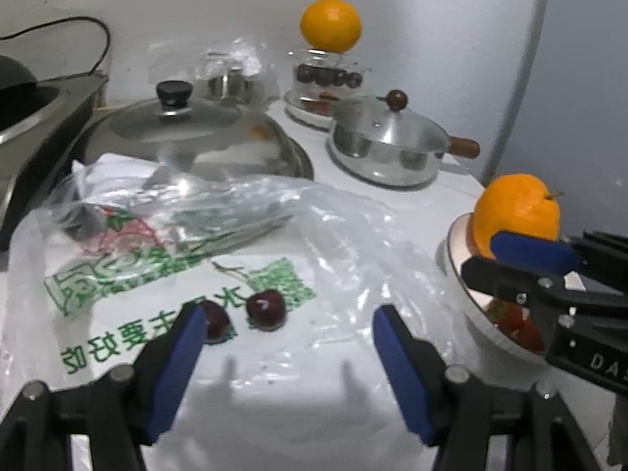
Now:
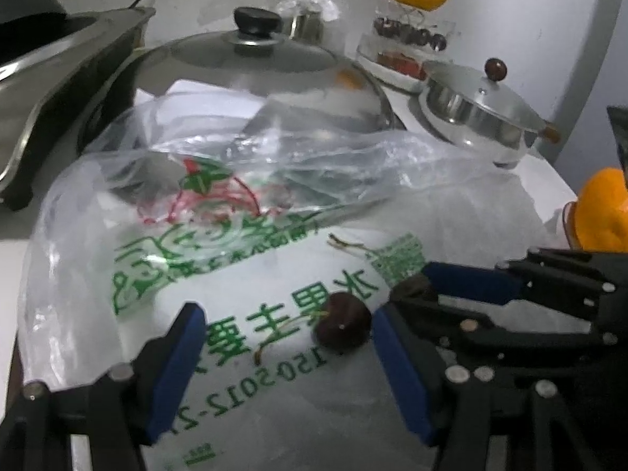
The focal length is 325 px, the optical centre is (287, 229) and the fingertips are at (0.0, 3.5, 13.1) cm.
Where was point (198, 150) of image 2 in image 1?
[112, 201]
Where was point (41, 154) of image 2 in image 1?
[21, 205]
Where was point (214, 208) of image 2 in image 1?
[129, 241]
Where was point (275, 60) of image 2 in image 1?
[191, 124]
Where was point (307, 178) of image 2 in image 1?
[190, 219]
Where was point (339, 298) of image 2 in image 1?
[204, 304]
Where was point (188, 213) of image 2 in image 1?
[112, 246]
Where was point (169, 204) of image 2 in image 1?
[99, 239]
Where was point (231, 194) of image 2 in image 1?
[140, 231]
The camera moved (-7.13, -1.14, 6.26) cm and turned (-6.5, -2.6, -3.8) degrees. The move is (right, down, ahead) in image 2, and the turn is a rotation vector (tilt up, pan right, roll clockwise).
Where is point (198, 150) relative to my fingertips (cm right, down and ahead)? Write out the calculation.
Same point in image 1: (112, 201)
Lens distortion: too large to triangulate
Depth ≈ 14.9 cm
Right of the camera ≈ -4.3 cm
Down from the camera ≈ -3.8 cm
Offset = (right, down, depth) − fingertips = (-4.3, -3.8, 14.9) − (0.0, 3.5, 13.1) = (-4.3, -7.3, 1.8) cm
Between the fingers? no
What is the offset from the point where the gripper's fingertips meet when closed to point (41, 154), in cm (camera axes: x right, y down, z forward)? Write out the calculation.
Same point in image 1: (21, 205)
Lens distortion: too large to triangulate
Depth ≈ 19.4 cm
Right of the camera ≈ -19.0 cm
Down from the camera ≈ -5.8 cm
Offset = (right, down, depth) − fingertips = (-19.0, -5.8, 19.4) − (0.0, 3.5, 13.1) = (-19.0, -9.3, 6.3) cm
Between the fingers? no
